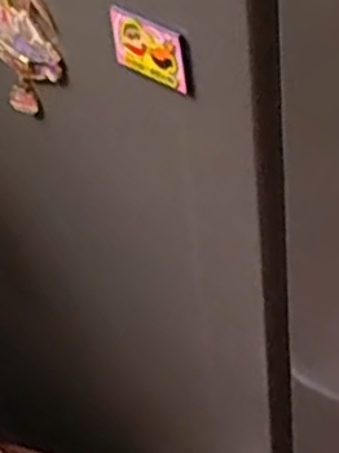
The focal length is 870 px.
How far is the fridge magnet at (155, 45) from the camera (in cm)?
38.9
